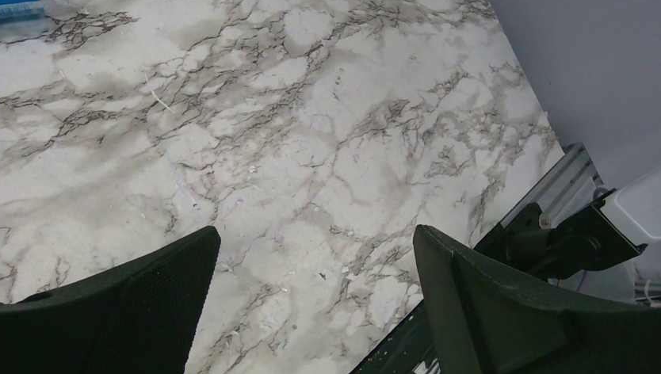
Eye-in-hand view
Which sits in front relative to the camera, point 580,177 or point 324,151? Comparing how far point 580,177 and point 324,151 are from the camera, the nearer is point 324,151.
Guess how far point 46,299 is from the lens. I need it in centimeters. The estimated depth of point 46,299 from the camera is 7.2 cm.
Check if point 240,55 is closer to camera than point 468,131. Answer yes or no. yes
